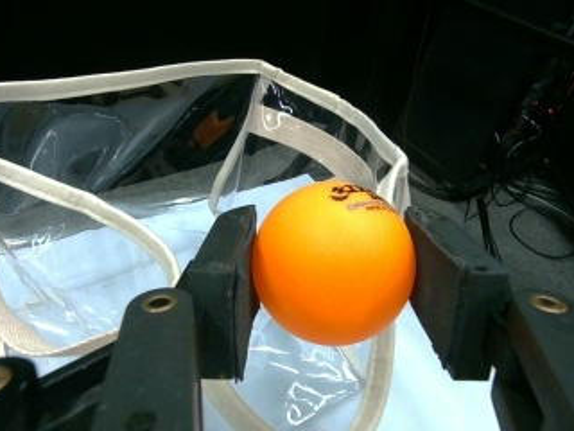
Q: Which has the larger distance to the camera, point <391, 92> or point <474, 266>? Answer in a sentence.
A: Point <391, 92> is farther.
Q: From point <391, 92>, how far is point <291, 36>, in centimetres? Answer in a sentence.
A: It comes to 43.4 cm.
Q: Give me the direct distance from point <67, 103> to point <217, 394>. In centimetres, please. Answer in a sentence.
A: The distance is about 20.2 cm.
